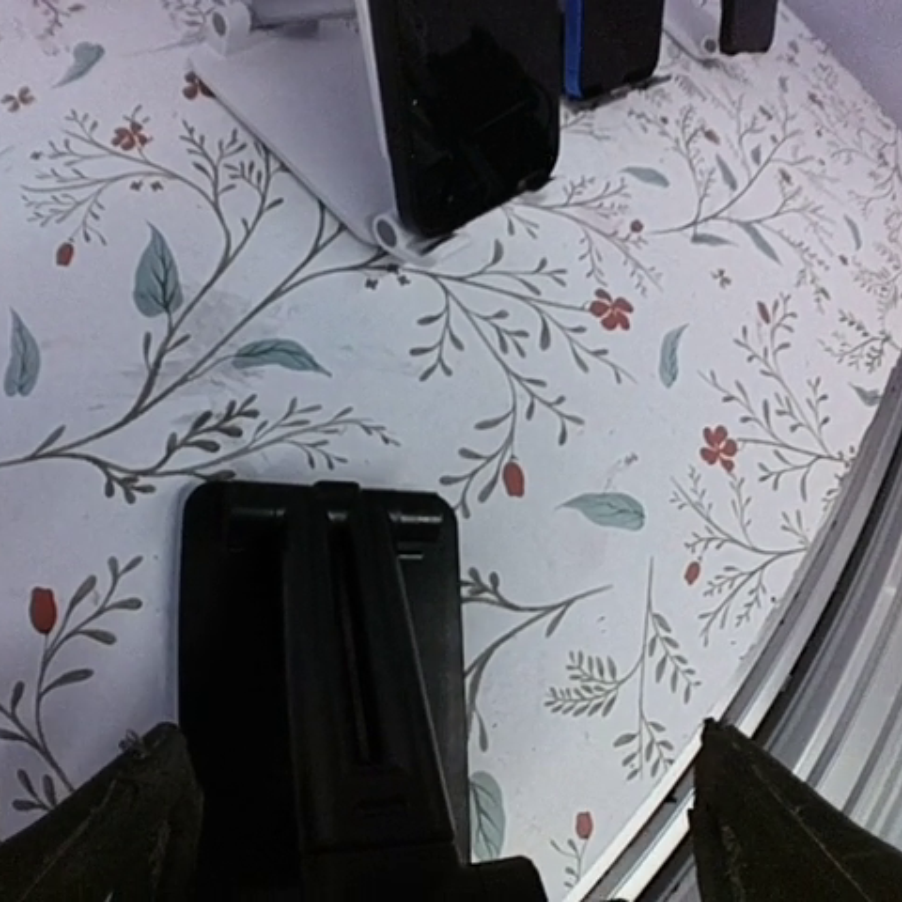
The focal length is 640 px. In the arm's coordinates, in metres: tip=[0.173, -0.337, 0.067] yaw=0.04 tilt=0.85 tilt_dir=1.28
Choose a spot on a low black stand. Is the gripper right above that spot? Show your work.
Low black stand: at (322, 713)
Where the gripper would land: (442, 765)
Error right in the picture ~ -0.018 m
Error up in the picture ~ 0.009 m
Picture right, in the arm's axes = (cos(yaw), sin(yaw)) = (cos(0.04), sin(0.04)) = (0.999, 0.040)
Picture up, in the arm's axes = (-sin(yaw), cos(yaw)) = (-0.040, 0.999)
Move = error right * picture right + error up * picture up = -0.018 * (0.999, 0.040) + 0.009 * (-0.040, 0.999) = (-0.018, 0.008) m
Target = tip + move = (0.173, -0.337) + (-0.018, 0.008) = (0.155, -0.329) m
Distance to move = sqrt((-0.018)**2 + 0.008**2) = 0.01970 m
Lined up (within 0.02 m)? 0.01970 < 0.02, so yes
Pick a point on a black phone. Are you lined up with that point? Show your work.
Black phone: at (468, 70)
Where the gripper would land: (442, 765)
Error right in the picture ~ 0.008 m
Error up in the picture ~ 0.161 m
Picture right, in the arm's axes = (cos(yaw), sin(yaw)) = (cos(0.04), sin(0.04)) = (0.999, 0.040)
Picture up, in the arm's axes = (-sin(yaw), cos(yaw)) = (-0.040, 0.999)
Move = error right * picture right + error up * picture up = 0.008 * (0.999, 0.040) + 0.161 * (-0.040, 0.999) = (0.002, 0.161) m
Target = tip + move = (0.173, -0.337) + (0.002, 0.161) = (0.175, -0.176) m
Distance to move = sqrt(0.002**2 + 0.161**2) = 0.161 m
Lined up (within 0.02 m)? 0.161 >= 0.02, so no
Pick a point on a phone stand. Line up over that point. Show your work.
Phone stand: at (288, 64)
Where the gripper would land: (442, 765)
Error right in the picture ~ -0.039 m
Error up in the picture ~ 0.213 m
Picture right, in the arm's axes = (cos(yaw), sin(yaw)) = (cos(0.04), sin(0.04)) = (0.999, 0.040)
Picture up, in the arm's axes = (-sin(yaw), cos(yaw)) = (-0.040, 0.999)
Move = error right * picture right + error up * picture up = -0.039 * (0.999, 0.040) + 0.213 * (-0.040, 0.999) = (-0.047, 0.211) m
Target = tip + move = (0.173, -0.337) + (-0.047, 0.211) = (0.126, -0.126) m
Distance to move = sqrt((-0.047)**2 + 0.211**2) = 0.216 m
Lined up before moving (within 0.02 m)? 0.216 >= 0.02, so no
